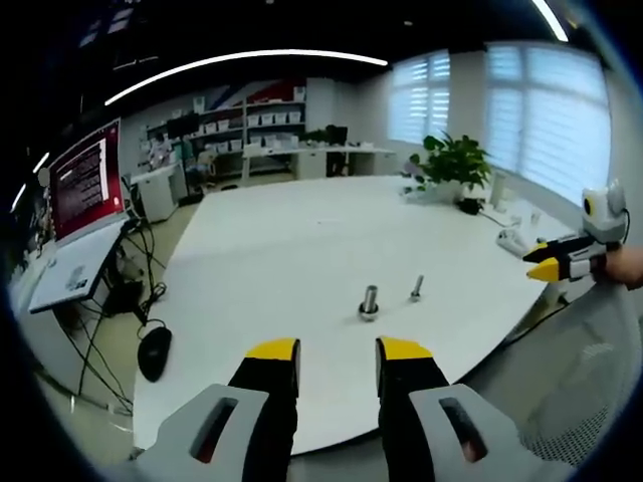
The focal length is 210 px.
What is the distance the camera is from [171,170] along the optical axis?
2600 millimetres

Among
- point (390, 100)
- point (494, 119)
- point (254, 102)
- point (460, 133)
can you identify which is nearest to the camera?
point (494, 119)

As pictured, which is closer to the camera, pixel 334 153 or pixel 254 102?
pixel 334 153

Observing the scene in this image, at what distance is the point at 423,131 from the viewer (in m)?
2.955

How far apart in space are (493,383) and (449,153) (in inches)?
37.17

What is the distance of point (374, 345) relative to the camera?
0.313 meters

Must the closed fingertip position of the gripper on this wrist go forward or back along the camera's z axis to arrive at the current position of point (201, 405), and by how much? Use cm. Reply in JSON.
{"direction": "back", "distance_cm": 8.0}

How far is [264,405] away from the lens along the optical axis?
52mm

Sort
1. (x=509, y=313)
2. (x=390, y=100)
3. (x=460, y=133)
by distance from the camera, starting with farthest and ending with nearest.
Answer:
(x=390, y=100) → (x=460, y=133) → (x=509, y=313)

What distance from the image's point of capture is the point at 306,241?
1.949 feet

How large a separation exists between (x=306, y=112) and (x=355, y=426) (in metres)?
5.689

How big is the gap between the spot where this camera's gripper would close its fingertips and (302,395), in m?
0.197

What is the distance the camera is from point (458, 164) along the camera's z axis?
805 mm

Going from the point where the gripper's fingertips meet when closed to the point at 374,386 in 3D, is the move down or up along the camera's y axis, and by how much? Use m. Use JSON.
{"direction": "down", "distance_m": 0.149}

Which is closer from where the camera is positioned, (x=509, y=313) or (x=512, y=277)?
(x=509, y=313)

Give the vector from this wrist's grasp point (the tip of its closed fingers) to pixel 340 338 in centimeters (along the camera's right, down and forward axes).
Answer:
(1.1, 10.3, 20.2)

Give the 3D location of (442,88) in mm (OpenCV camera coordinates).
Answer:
(1652, -2412, 2292)

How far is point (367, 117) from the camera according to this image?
441.6 centimetres

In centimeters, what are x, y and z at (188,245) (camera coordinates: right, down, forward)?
(-46.7, 0.0, 56.0)

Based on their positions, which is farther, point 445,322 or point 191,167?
point 191,167

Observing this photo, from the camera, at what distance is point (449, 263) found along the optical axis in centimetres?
51.0

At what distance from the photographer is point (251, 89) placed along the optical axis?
391.2cm

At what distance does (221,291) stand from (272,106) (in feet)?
17.640

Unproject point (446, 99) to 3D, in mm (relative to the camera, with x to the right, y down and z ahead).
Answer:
(1673, -2189, 2309)

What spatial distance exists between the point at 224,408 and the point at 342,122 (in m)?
5.911

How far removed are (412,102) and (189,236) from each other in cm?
396.2

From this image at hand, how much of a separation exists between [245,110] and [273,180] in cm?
224.2
